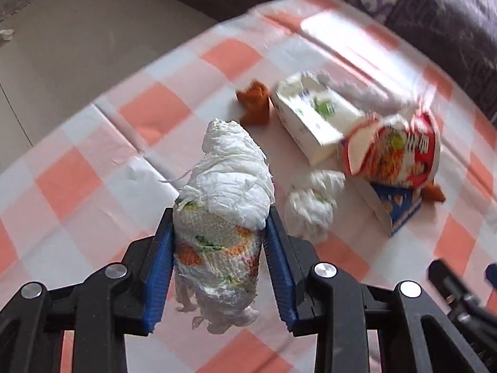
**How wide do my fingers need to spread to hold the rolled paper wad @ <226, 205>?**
About 34 millimeters

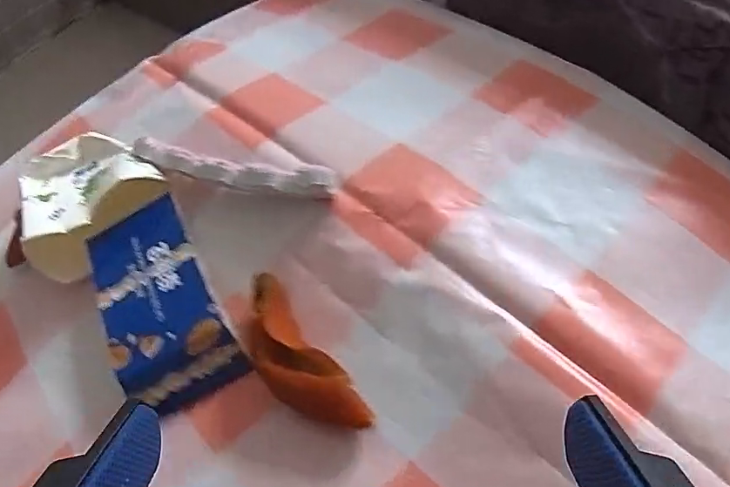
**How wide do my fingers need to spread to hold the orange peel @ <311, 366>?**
About 24 millimeters

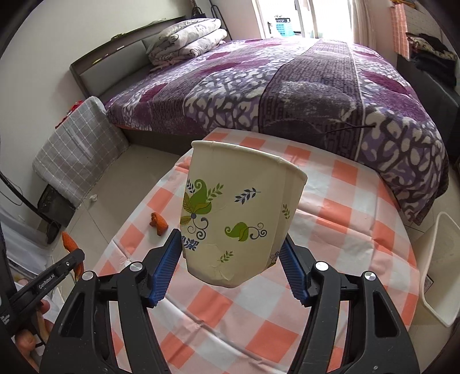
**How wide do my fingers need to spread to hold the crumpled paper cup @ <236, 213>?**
About 61 millimeters

